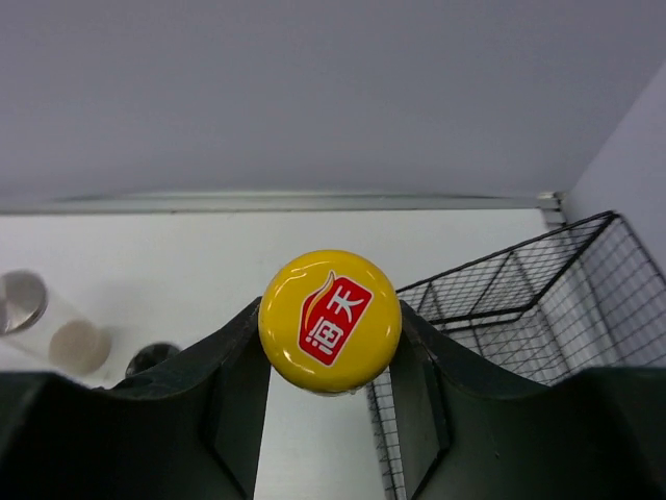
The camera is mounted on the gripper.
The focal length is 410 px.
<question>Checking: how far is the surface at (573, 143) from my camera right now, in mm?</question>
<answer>The camera is separated from the surface at (573, 143) by 580 mm.</answer>
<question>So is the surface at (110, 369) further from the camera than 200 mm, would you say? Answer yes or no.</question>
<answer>yes</answer>
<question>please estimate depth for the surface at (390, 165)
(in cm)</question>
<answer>The estimated depth of the surface at (390, 165) from the camera is 62.4 cm.</answer>
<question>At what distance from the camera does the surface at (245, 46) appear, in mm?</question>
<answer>From where the picture was taken, the surface at (245, 46) is about 457 mm away.</answer>
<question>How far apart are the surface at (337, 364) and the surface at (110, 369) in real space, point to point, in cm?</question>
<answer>The surface at (337, 364) and the surface at (110, 369) sit about 51.7 cm from each other.</answer>
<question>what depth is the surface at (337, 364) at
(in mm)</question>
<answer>Measured from the camera, the surface at (337, 364) is 94 mm away.</answer>
